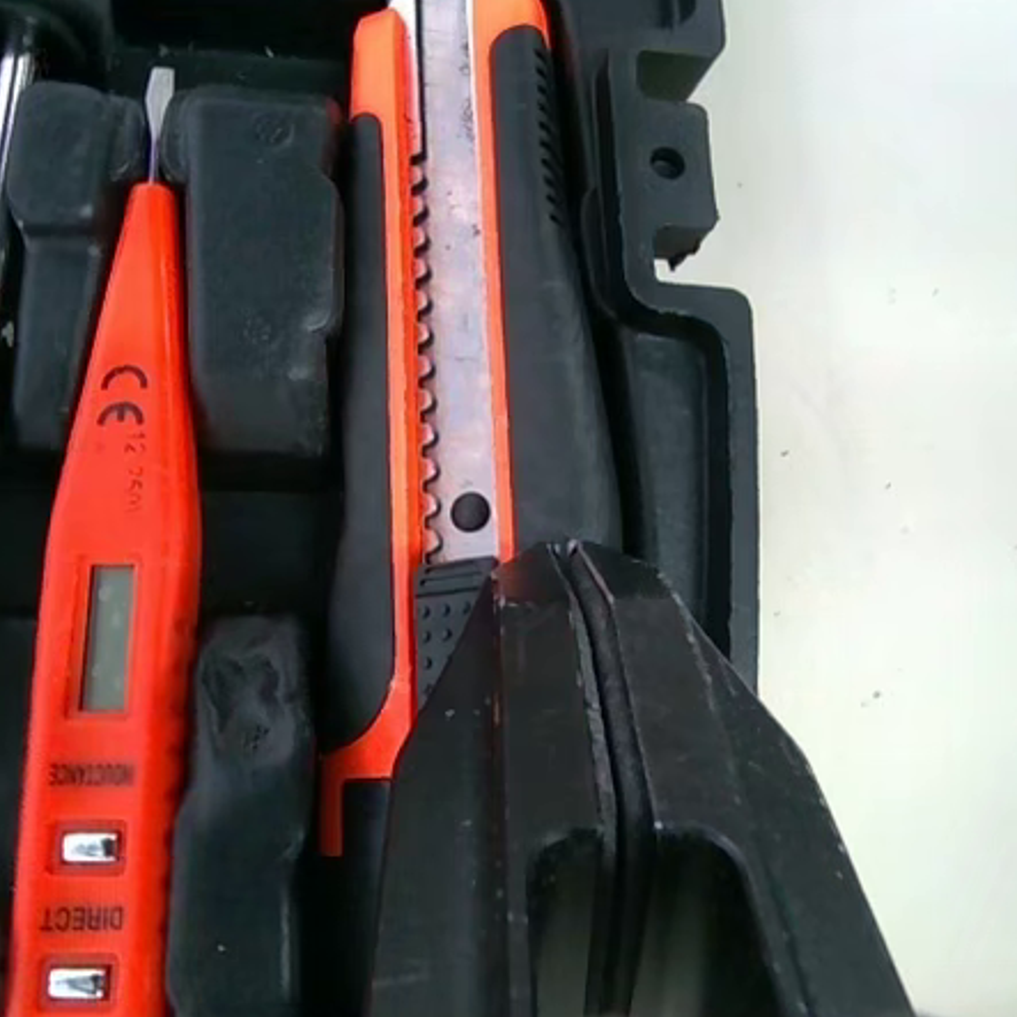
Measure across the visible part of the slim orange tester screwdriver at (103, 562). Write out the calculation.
Real span ≈ 1.7 cm
Edge pixels: (46, 558), (197, 570)
Span in the image = sqrt((197 - 46)^2 + (570 - 558)^2) = 151 px
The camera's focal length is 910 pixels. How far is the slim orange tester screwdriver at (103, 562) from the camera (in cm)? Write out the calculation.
Depth = focal length * real span / span in the image = 910 * 1.7 / 151 = 10.2 cm
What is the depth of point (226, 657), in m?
0.106
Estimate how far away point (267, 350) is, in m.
0.112
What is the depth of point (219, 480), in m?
0.117
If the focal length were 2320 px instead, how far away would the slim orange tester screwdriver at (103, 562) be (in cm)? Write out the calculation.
Depth = focal length * real span / span in the image = 2320 * 1.7 / 151 = 26.1 cm
